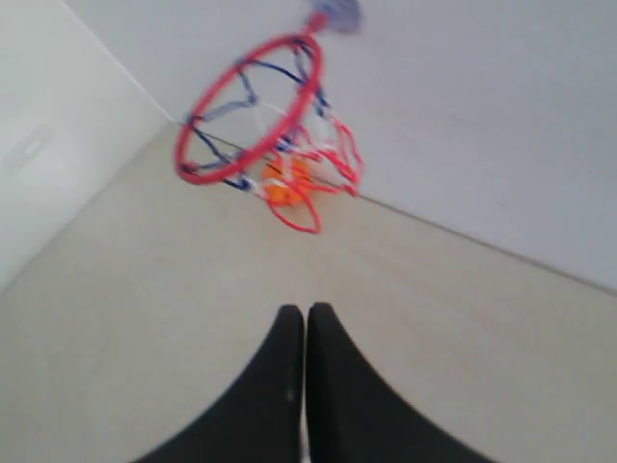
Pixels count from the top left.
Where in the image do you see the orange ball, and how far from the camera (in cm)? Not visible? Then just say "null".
[286, 185], 56cm
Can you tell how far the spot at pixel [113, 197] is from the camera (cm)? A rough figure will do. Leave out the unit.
90
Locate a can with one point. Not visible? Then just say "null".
null
